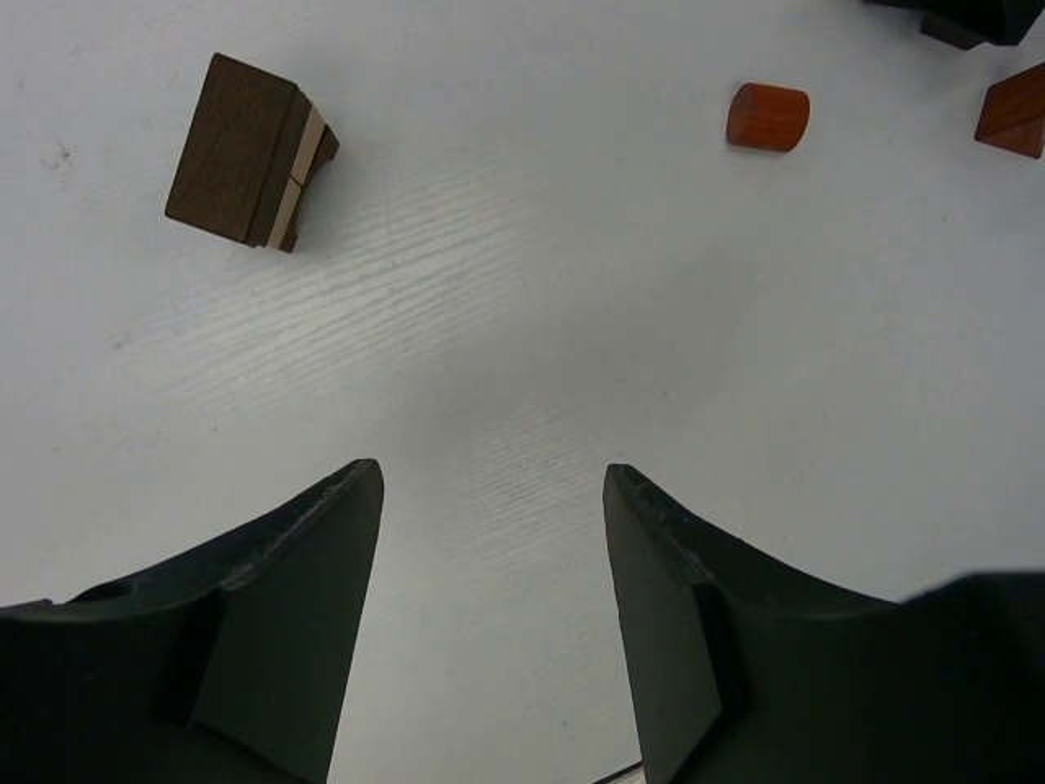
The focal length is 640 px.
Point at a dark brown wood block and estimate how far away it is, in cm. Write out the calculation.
Location: (258, 142)
Endpoints: (227, 238), (283, 79)
Size in pixels = √((283 - 227)² + (238 - 79)²) = 169 px
True size ≈ 5.9 cm
Distance = focal length × true size / size in pixels = 640 × 5.9 / 169 = 22.3 cm
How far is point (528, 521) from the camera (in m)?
0.339
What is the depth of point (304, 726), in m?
0.100
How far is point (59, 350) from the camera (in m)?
0.304
